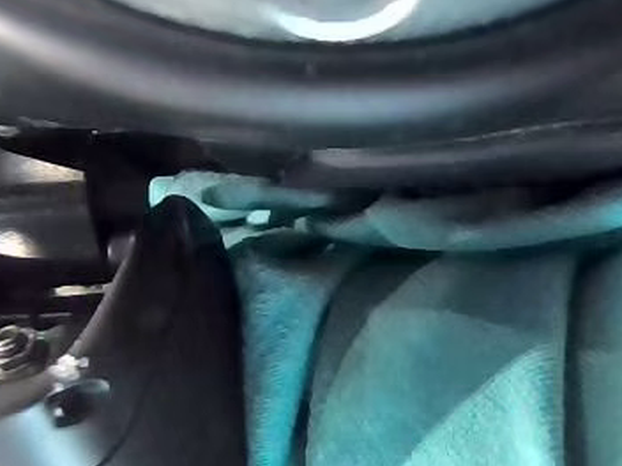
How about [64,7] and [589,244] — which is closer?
[64,7]

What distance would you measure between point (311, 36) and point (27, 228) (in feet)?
0.130

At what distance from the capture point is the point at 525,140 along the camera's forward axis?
0.204ft

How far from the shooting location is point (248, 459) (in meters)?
0.075

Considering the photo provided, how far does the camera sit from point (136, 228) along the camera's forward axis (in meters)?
0.063

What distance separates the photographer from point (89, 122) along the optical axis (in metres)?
0.056

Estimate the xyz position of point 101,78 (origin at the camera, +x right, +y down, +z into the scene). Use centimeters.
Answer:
(-2.0, -1.4, 5.1)

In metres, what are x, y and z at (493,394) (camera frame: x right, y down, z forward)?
(0.021, 0.019, 0.062)

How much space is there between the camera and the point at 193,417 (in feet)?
0.210

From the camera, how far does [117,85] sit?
0.169 feet

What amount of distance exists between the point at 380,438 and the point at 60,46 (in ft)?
0.181

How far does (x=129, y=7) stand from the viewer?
0.050 metres

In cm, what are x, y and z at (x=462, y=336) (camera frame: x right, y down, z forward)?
(1.9, 1.3, 6.6)

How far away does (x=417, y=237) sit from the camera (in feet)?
0.237

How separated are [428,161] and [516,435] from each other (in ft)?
0.108

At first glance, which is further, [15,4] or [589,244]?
[589,244]

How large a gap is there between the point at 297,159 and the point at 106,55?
2.3 centimetres

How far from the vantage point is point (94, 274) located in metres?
0.063

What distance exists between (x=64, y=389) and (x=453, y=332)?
4.5 cm

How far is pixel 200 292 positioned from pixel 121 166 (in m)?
0.018
